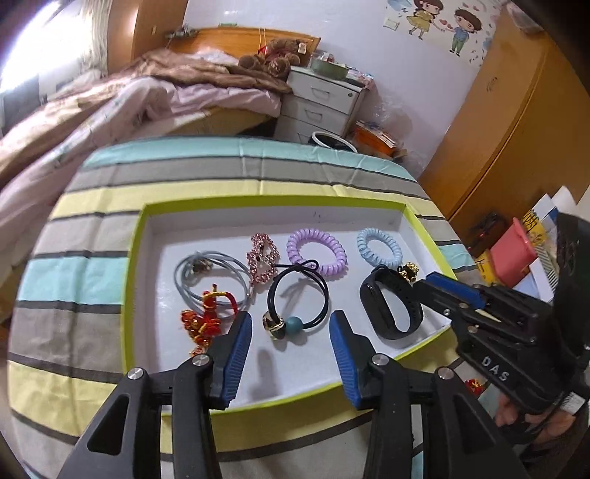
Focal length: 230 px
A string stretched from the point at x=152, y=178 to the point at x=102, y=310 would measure 6 inches.
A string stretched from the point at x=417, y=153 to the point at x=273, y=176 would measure 60 inches.
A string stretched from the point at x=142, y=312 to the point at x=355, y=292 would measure 7 inches.
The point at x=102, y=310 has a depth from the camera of 5 inches.
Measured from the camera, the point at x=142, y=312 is 5 inches away.
